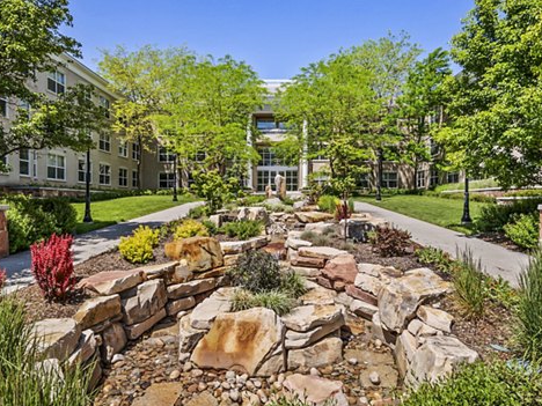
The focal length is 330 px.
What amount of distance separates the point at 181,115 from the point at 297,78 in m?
10.4

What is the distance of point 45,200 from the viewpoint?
10.6 metres

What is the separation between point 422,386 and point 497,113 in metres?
8.67

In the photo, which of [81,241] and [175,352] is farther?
[81,241]

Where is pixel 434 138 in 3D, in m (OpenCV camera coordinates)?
(5.97, -2.37, 11.89)

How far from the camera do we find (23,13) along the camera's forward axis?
862 centimetres

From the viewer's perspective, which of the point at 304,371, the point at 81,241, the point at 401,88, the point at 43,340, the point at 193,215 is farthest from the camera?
the point at 401,88

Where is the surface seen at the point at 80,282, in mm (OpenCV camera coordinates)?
(-3204, 1336, 5651)

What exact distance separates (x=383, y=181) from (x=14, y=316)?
3660cm

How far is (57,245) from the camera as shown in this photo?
518 cm

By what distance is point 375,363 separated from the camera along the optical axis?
15.9 ft

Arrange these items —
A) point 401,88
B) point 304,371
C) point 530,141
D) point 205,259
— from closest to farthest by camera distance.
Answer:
1. point 304,371
2. point 205,259
3. point 530,141
4. point 401,88

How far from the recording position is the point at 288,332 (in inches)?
200

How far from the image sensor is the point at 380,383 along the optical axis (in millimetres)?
4371

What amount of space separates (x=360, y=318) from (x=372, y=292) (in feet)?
1.87

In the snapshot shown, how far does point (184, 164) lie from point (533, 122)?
63.6 feet

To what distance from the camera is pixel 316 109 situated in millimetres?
24472

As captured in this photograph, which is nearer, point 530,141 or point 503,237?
point 530,141

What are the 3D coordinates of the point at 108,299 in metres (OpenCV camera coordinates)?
(-2.50, 1.47, 5.16)

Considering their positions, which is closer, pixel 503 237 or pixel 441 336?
pixel 441 336

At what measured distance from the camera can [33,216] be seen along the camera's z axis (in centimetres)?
954

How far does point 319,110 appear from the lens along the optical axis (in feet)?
79.8

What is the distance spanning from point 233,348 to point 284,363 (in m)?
0.75
